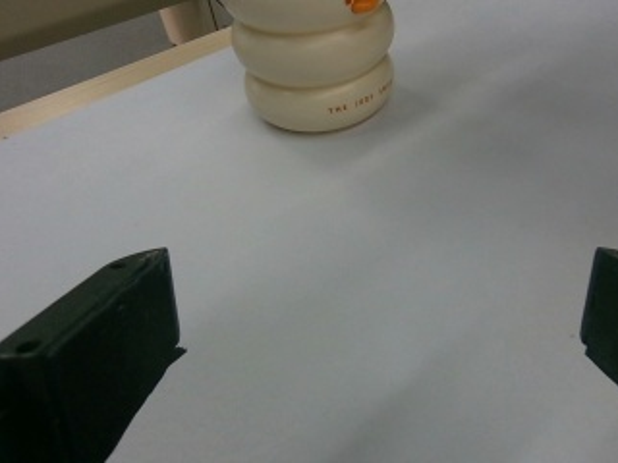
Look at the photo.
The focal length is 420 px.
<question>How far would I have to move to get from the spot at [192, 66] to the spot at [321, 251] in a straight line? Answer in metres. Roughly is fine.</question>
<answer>Best guess: 0.24 metres.</answer>
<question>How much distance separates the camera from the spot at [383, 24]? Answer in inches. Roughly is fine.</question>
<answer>Roughly 10 inches.</answer>
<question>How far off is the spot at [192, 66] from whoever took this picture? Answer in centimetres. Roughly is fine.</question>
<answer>Roughly 37 centimetres.</answer>
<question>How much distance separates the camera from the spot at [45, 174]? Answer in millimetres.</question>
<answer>I'd say 292 millimetres.</answer>
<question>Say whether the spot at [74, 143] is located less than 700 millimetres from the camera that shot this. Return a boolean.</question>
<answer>True</answer>
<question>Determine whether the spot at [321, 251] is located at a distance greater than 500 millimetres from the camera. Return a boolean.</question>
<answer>False</answer>
